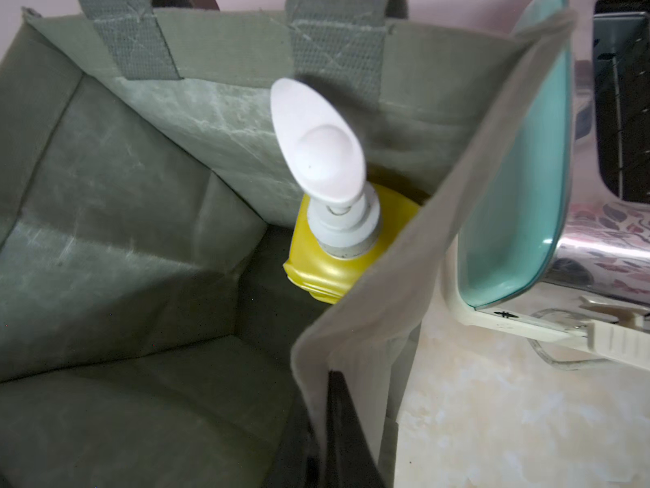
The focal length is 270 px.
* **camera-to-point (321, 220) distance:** 12 cm
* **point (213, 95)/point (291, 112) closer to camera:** point (291, 112)
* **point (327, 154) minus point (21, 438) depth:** -6 cm
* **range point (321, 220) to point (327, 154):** 4 cm
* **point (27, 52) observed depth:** 13 cm
